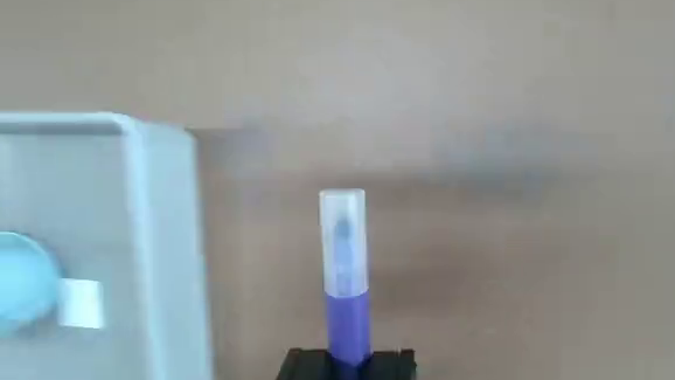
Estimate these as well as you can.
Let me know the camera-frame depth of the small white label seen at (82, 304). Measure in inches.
About 15.7 inches.
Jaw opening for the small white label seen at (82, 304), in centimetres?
About 3.9 centimetres.
